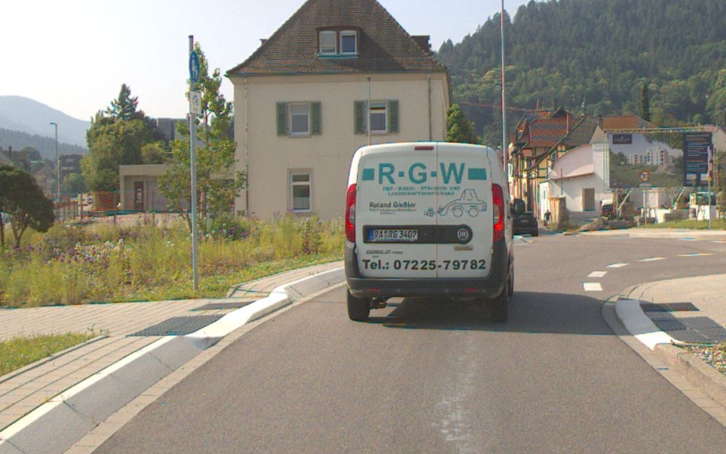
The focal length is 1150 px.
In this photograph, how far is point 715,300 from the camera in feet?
43.6

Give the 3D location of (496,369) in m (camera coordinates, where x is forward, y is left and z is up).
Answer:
(9.19, -1.07, -1.09)

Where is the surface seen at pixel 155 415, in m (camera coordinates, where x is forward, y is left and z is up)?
(7.43, 1.30, -1.13)

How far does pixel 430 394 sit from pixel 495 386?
536 millimetres

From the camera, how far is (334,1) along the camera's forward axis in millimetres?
64854

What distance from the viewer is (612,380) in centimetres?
857

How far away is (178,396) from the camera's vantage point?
8.06m

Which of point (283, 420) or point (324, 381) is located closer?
point (283, 420)

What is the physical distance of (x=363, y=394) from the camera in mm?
8033

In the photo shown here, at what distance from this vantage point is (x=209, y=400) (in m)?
7.99

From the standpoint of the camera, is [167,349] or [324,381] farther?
[167,349]

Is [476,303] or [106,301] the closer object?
[476,303]

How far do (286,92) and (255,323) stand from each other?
50994 millimetres

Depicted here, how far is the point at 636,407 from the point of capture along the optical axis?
756 cm

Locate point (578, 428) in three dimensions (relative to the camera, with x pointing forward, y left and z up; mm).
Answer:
(7042, -1323, -1181)

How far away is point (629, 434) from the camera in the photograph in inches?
270

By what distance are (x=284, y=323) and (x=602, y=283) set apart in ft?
21.8

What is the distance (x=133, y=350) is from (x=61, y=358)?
24.0 inches

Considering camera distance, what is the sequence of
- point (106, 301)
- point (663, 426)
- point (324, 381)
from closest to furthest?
point (663, 426) → point (324, 381) → point (106, 301)

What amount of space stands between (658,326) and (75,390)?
6.21 m

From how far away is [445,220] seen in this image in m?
11.7

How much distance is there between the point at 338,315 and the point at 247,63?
51225 millimetres

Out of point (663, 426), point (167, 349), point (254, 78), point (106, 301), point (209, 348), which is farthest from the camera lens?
point (254, 78)
